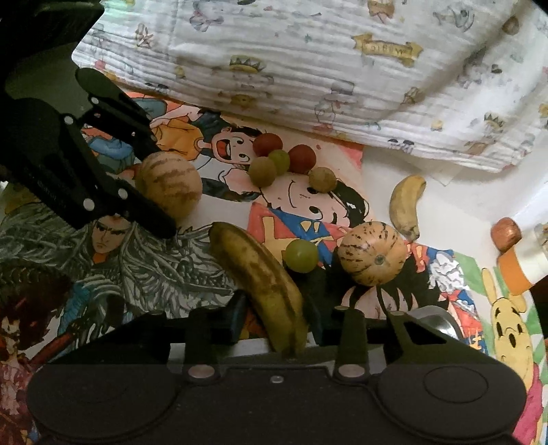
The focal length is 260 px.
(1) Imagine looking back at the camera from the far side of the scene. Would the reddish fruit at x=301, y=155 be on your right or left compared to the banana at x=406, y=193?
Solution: right
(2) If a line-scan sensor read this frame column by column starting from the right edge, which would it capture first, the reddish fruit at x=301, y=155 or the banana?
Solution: the banana
